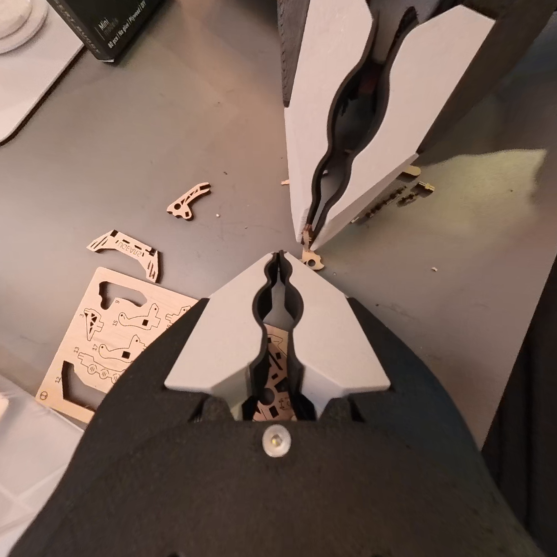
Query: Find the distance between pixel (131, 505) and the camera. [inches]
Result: 1.6 in.
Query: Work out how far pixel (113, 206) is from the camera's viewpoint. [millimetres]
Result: 173 mm.
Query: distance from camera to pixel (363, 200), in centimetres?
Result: 11.3 cm.
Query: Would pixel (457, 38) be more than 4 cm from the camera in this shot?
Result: Yes.
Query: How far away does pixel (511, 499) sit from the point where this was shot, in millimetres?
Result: 127 mm.
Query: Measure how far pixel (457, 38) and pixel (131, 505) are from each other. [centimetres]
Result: 15.5 cm.
